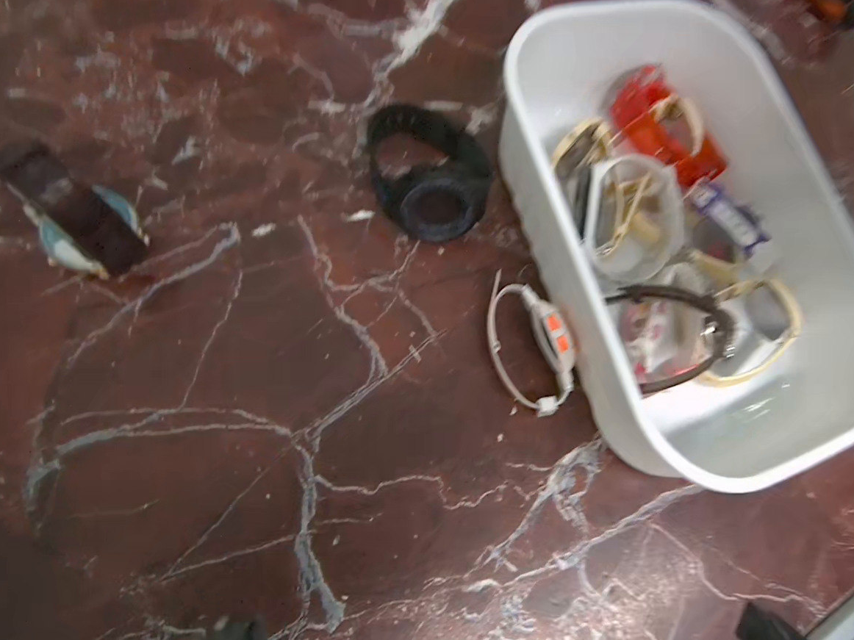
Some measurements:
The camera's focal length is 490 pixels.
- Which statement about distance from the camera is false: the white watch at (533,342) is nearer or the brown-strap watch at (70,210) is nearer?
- the white watch is nearer
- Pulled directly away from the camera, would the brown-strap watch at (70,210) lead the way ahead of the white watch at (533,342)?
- no
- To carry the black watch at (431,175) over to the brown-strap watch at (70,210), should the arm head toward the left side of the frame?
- yes
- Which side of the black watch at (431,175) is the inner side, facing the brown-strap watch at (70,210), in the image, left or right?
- left
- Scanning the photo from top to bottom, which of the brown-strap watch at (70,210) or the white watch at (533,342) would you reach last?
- the white watch
